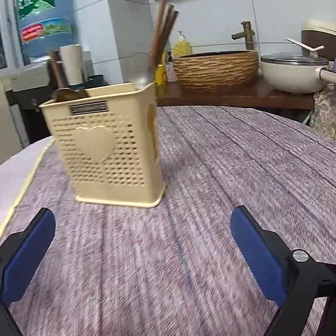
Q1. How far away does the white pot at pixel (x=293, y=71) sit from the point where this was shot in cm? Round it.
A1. 62

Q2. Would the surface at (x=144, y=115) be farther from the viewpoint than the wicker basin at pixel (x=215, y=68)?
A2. no

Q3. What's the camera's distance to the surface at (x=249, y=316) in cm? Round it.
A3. 15

